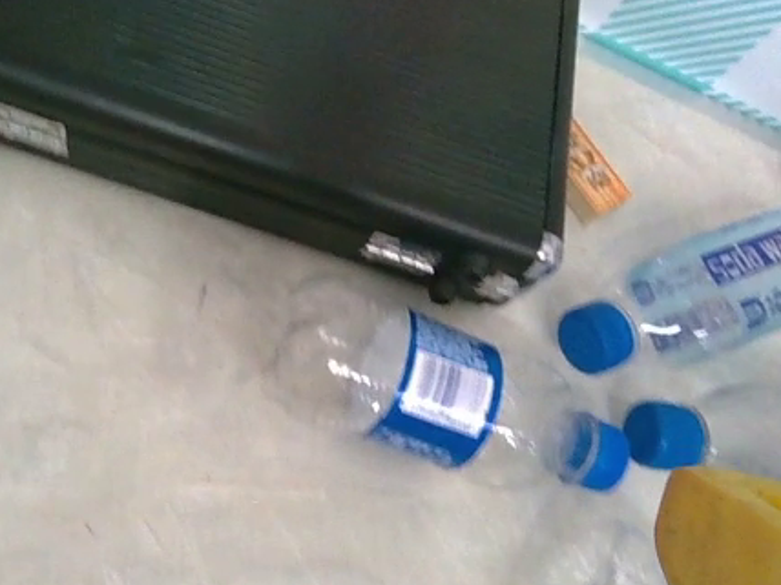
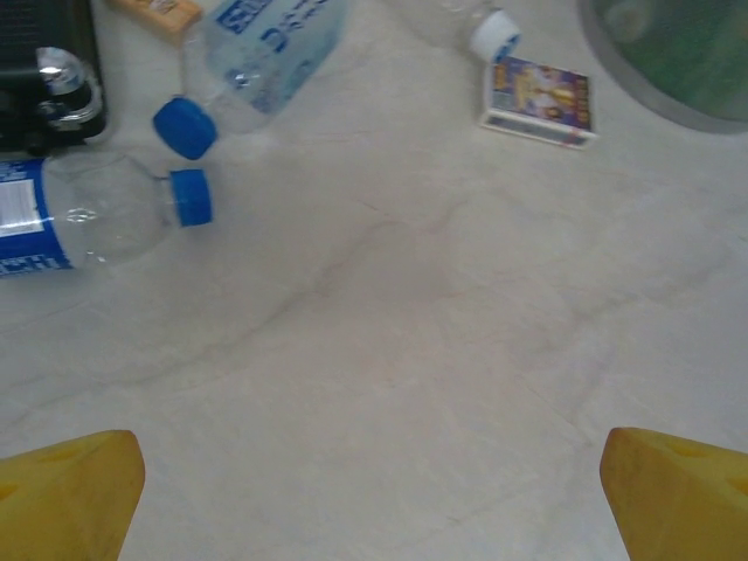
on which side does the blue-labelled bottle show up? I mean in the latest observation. left
